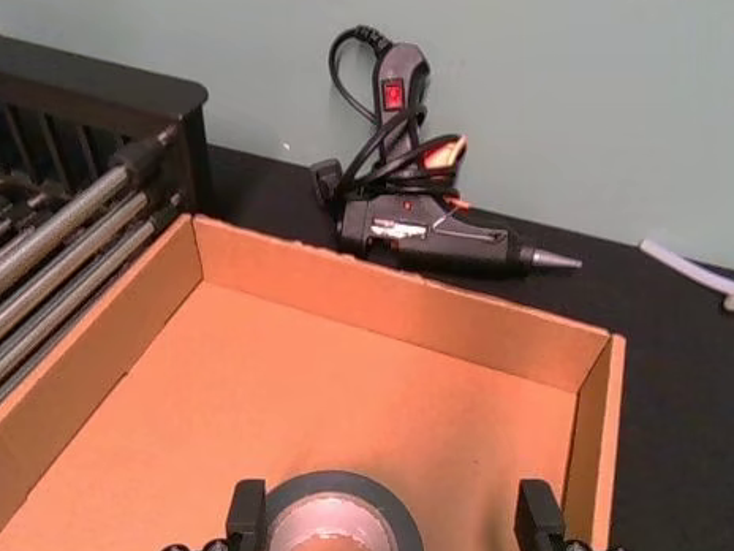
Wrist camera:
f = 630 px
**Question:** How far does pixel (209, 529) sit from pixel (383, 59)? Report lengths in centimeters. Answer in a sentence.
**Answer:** The real-world distance between pixel (383, 59) and pixel (209, 529) is approximately 22.7cm.

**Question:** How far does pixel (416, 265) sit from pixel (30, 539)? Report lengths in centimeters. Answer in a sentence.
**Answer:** The real-world distance between pixel (30, 539) and pixel (416, 265) is approximately 20.9cm.

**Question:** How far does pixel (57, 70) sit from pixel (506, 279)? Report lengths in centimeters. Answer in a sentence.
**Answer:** The real-world distance between pixel (506, 279) and pixel (57, 70) is approximately 24.2cm.

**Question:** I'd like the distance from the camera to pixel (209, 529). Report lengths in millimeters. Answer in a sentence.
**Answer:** The camera sees pixel (209, 529) at a depth of 221mm.

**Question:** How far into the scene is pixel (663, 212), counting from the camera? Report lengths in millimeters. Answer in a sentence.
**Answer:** The estimated depth of pixel (663, 212) from the camera is 334mm.

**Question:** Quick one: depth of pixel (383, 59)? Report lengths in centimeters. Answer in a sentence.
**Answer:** From the lens, pixel (383, 59) is about 31.2cm away.

